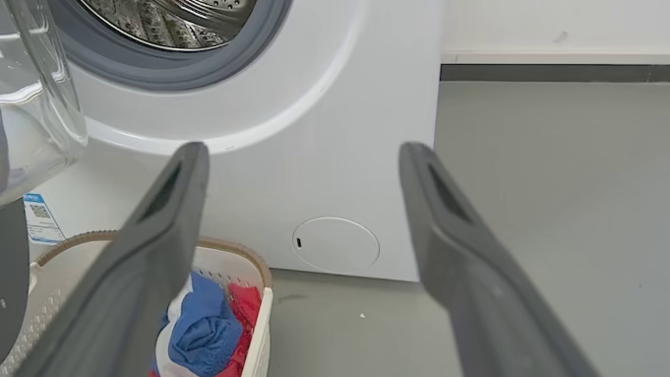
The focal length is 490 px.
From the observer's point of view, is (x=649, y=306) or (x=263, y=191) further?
(x=649, y=306)

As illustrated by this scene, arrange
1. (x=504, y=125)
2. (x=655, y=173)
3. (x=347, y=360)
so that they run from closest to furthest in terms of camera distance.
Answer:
1. (x=347, y=360)
2. (x=655, y=173)
3. (x=504, y=125)

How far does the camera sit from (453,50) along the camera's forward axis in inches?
41.88

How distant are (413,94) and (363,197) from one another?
15.4cm

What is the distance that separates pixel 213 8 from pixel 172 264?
86.4cm

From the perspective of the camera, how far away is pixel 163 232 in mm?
85

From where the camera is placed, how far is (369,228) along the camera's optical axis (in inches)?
24.55

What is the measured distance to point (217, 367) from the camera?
0.509m

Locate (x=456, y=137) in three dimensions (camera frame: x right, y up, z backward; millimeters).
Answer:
(234, 102, -973)

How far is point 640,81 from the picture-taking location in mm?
1070

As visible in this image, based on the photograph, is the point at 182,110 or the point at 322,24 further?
the point at 182,110

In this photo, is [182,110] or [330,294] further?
[330,294]

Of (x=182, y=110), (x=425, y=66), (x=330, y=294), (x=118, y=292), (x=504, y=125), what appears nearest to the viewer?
(x=118, y=292)

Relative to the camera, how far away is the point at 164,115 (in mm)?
560

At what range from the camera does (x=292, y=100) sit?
522 mm

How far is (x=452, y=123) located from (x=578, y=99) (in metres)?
0.278

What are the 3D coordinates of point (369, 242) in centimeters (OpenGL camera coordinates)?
(4.1, -6.8, -63.9)

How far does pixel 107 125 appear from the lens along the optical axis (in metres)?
0.580

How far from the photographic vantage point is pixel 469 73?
3.620 feet

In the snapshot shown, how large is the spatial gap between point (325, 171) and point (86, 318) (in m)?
0.497

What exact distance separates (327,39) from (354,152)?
131 mm

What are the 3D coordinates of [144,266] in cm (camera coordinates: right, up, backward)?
(-3.2, -1.3, -8.0)

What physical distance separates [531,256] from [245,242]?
0.416m
